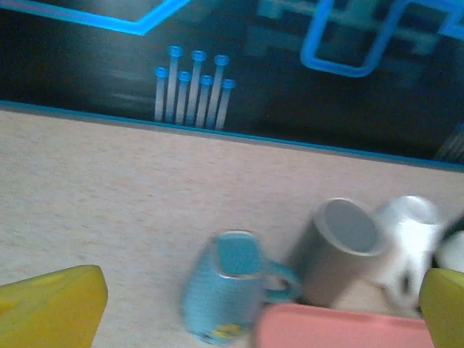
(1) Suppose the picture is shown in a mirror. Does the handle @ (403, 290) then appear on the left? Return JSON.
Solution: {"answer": "yes"}
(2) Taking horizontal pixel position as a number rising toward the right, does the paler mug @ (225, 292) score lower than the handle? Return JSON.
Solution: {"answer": "yes"}
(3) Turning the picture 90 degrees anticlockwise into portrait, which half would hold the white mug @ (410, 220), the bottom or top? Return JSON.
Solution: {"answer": "top"}
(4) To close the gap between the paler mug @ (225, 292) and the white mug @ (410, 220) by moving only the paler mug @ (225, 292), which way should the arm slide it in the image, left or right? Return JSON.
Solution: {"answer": "right"}
